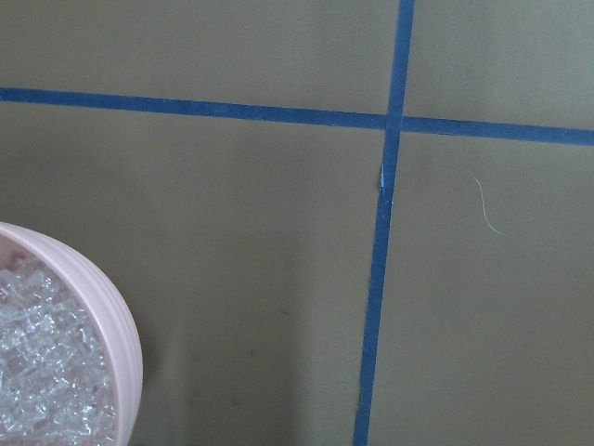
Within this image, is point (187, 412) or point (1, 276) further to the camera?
point (187, 412)

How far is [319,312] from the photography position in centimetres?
30.6

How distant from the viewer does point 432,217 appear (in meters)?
0.296

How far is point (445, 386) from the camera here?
0.301 meters

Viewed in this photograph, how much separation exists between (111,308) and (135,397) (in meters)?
0.054

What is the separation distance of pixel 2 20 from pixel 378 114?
11.17 inches

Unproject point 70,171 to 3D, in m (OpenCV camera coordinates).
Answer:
(-0.168, -0.037, 0.315)

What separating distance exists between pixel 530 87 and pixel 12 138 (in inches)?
14.57

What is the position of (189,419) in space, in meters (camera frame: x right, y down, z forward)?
(-0.080, 0.146, 0.317)

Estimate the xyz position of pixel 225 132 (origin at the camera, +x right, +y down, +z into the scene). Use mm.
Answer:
(-51, -63, 304)

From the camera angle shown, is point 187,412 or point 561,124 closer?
point 561,124

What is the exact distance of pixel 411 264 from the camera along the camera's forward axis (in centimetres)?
29.9

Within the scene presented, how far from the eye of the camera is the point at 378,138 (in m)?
0.296

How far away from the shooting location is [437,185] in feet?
0.966

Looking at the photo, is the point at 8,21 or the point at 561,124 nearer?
the point at 561,124

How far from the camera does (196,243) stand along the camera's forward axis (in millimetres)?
310

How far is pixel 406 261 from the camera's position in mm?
299

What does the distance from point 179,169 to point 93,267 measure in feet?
0.292

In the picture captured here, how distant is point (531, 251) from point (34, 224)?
357mm

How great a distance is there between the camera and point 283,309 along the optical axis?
308mm

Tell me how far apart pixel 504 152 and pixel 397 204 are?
0.079m
